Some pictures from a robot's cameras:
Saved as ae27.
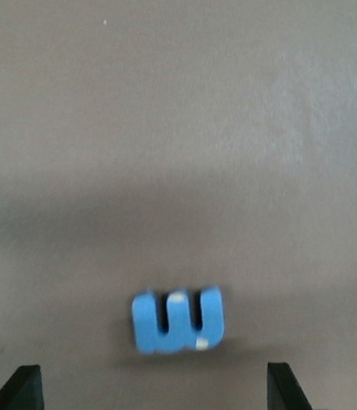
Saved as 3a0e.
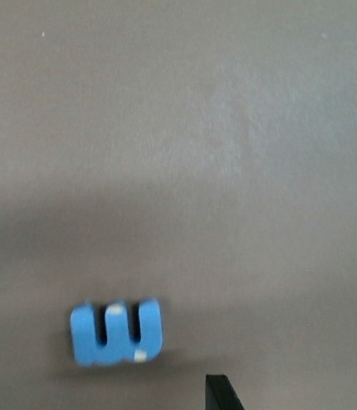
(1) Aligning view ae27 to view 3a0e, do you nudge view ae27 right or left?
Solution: left
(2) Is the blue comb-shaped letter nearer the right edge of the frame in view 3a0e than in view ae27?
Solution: no
